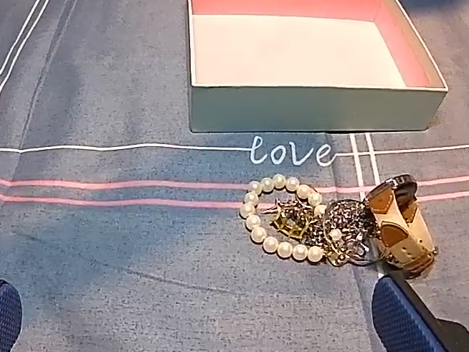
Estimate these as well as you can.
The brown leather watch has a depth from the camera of 0.232 m.
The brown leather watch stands 0.035 m high.
